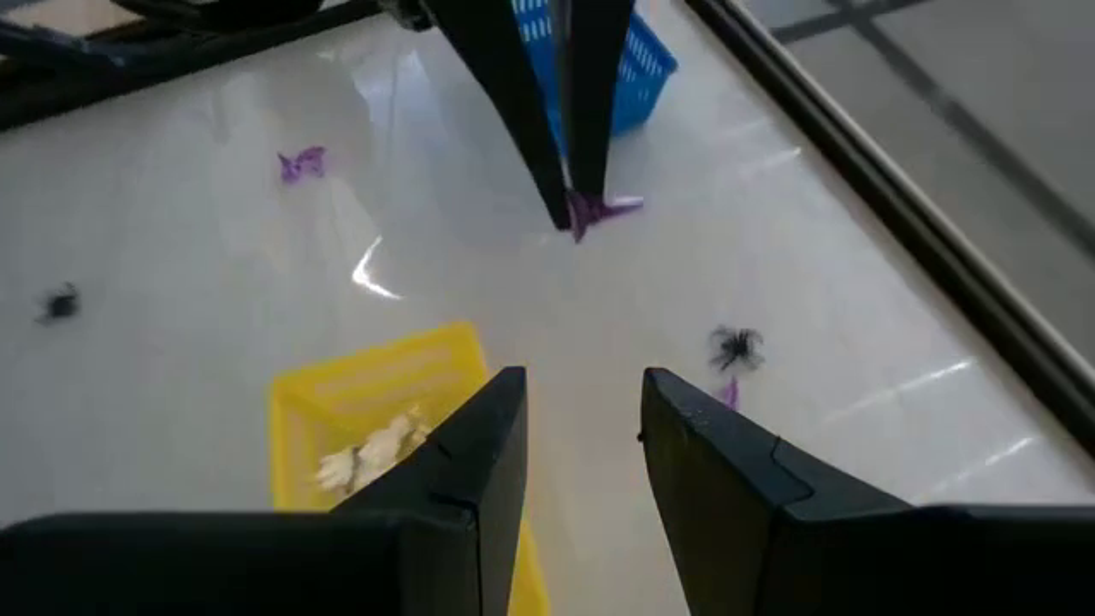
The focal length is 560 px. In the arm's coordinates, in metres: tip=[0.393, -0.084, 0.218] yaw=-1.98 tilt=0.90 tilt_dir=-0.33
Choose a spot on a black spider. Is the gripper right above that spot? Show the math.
Black spider: pixel (62, 302)
Spot straight below the gripper: (606, 549)
Error right in the picture ~ -0.373 m
Error up in the picture ~ 0.159 m
Picture right, in the arm's axes = (cos(yaw), sin(yaw)) = (cos(-1.98), sin(-1.98)) = (-0.398, -0.917)
Picture up, in the arm's axes = (-sin(yaw), cos(yaw)) = (0.917, -0.398)
Move = error right * picture right + error up * picture up = -0.373 * (-0.398, -0.917) + 0.159 * (0.917, -0.398) = (0.294, 0.279) m
New position = tip + move = (0.393, -0.084) + (0.294, 0.279) = (0.687, 0.195) m
Length of the move = sqrt(0.294**2 + 0.279**2) = 0.405 m
Lined up (within 0.02 m)? 0.405 >= 0.02, so no
